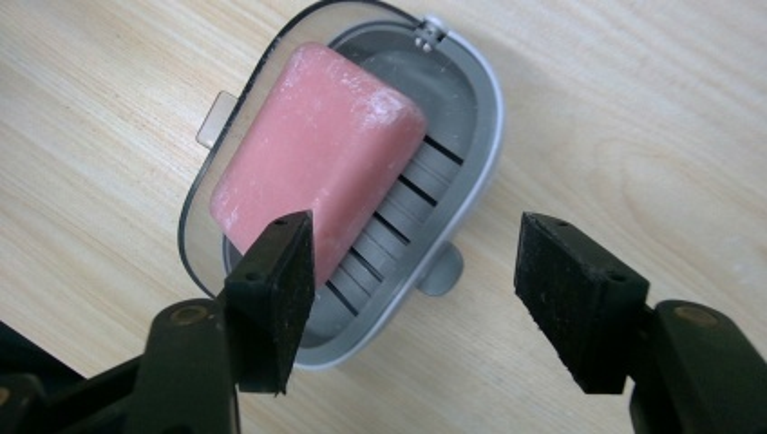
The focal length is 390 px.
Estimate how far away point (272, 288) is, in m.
0.067
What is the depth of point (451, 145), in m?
0.145
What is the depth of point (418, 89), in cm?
14.7
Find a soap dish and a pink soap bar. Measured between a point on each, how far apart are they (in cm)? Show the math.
Soap dish: at (404, 257), depth ≈ 14.8 cm
Pink soap bar: at (337, 131), depth ≈ 13.4 cm
Offset across the image ≈ 5.0 cm
Depth offset = 14.8 - 13.4 = 1.4 cm
Distance = sqrt(offset across the image^2 + depth offset^2) = sqrt(5.0^2 + 1.4^2) = 5.2 cm
